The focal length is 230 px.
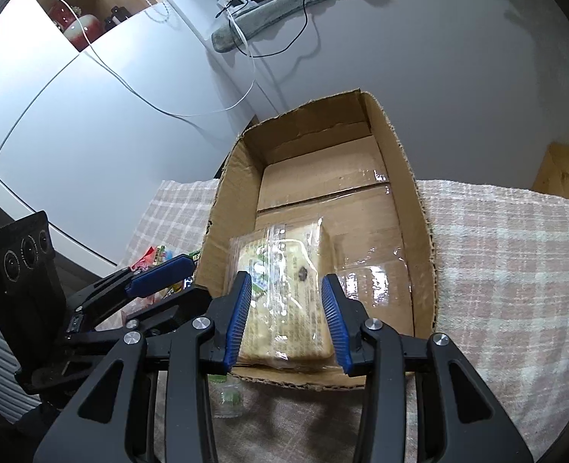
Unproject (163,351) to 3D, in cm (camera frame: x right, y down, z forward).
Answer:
(-4.2, 4.2, 6.5)

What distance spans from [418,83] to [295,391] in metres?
0.625

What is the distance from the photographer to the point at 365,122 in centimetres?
24.2

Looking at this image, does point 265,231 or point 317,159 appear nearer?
point 265,231

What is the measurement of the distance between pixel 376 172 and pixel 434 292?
0.152 metres

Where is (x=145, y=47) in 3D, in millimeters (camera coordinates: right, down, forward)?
(-349, -453, 366)

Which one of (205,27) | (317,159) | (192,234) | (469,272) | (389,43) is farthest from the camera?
(205,27)

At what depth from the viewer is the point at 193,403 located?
43 mm

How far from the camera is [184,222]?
13.81 inches

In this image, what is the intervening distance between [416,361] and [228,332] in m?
0.069

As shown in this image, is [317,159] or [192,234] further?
[192,234]

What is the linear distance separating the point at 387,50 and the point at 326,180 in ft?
1.359

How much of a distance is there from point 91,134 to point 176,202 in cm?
26.1

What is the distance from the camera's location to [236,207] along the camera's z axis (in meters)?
0.249

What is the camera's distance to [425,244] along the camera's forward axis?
0.117 meters

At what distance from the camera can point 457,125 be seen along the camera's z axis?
1.461ft

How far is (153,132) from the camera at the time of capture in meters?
0.461

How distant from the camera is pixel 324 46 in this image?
0.424 m

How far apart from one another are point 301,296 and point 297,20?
578 millimetres

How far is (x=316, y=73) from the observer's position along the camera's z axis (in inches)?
19.88

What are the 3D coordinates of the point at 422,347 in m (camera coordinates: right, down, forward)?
(0.051, 0.043, 0.067)

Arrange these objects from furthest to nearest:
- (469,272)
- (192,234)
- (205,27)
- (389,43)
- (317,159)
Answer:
(205,27) → (389,43) → (192,234) → (317,159) → (469,272)

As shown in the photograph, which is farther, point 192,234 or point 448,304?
point 192,234
